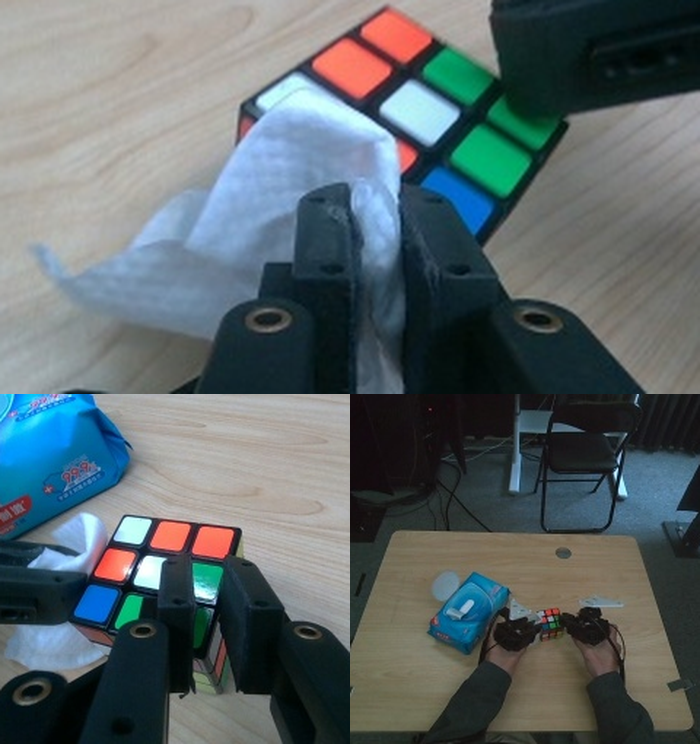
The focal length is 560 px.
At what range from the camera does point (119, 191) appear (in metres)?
0.160

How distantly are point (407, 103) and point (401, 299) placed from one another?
0.047 meters

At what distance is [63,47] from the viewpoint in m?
0.188

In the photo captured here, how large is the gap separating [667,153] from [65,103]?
0.224 metres

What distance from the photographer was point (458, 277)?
2.92 inches

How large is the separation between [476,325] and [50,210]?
12.7 centimetres

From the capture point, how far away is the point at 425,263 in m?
0.078

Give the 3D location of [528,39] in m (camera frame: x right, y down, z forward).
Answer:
(0.037, -0.033, 0.119)

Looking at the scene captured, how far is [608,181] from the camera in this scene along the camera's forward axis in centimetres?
21.1

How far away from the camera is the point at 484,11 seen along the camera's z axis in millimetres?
260

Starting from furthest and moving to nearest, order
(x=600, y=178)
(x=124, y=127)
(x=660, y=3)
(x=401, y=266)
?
(x=600, y=178), (x=124, y=127), (x=660, y=3), (x=401, y=266)

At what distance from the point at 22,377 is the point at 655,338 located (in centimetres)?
17.6

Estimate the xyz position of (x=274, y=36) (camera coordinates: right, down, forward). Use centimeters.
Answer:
(-2.9, -6.2, 21.7)

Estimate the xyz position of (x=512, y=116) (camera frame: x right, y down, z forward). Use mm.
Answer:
(37, -18, 130)

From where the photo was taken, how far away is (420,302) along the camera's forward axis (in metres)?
0.081

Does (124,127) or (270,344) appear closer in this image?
(270,344)

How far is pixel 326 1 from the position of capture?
0.238 m

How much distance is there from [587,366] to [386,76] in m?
0.073

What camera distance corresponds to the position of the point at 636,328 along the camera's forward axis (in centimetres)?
17.5

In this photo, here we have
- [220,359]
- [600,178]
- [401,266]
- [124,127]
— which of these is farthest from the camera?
[600,178]

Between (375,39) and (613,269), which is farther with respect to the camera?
(613,269)

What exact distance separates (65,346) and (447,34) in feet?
0.621

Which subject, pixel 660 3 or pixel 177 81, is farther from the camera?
pixel 177 81
